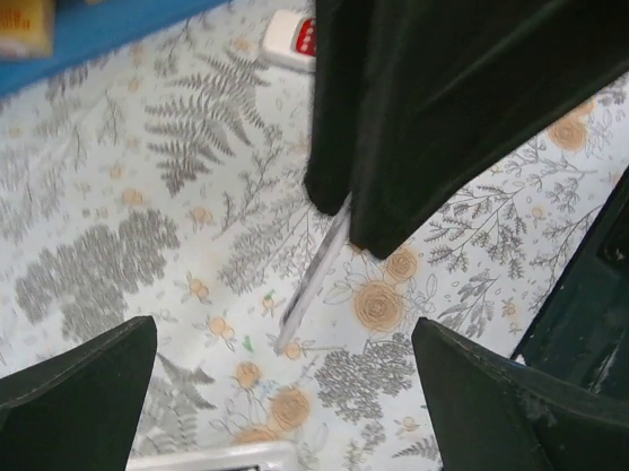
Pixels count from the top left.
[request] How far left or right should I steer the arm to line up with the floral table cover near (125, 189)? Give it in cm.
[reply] Left 13.5 cm
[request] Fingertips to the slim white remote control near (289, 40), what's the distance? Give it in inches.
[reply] 13.6 in
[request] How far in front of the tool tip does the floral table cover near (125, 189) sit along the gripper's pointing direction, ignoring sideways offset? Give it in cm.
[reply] 20.6 cm
